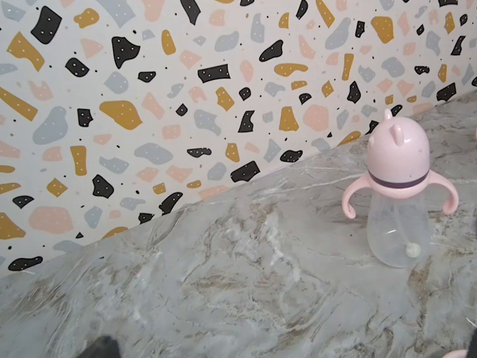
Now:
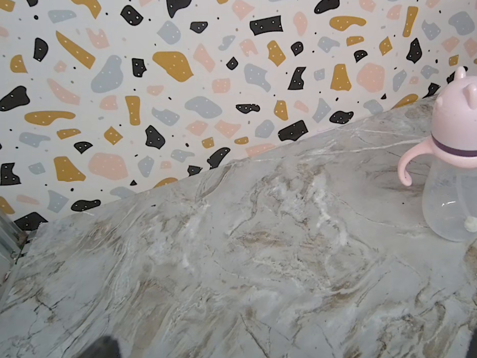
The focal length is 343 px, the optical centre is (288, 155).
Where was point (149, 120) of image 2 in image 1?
[96, 169]
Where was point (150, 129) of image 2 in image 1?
[98, 179]
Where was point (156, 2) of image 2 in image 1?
[103, 54]
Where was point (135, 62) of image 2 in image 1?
[81, 112]
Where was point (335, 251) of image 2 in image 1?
[289, 287]
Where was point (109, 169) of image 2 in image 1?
[53, 222]
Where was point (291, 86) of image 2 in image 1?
[241, 129]
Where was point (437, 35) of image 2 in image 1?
[373, 78]
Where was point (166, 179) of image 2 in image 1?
[115, 229]
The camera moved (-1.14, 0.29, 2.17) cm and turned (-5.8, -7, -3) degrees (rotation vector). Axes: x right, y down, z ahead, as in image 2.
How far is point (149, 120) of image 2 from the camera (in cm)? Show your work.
Same point in image 1: (96, 169)
Lens distortion: small
Without the rotation = (96, 169) rotated by (5.8, 7, 3) degrees = (148, 126)
Disparity in y = 126 - 120 = 6 px, too small to triangulate
Estimated depth ≈ 58.3 cm
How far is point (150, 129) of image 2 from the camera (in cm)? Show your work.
Same point in image 1: (98, 179)
Lens distortion: small
Without the rotation = (98, 179) rotated by (5.8, 7, 3) degrees = (150, 135)
Disparity in y = 135 - 129 = 6 px, too small to triangulate
Estimated depth ≈ 59.2 cm
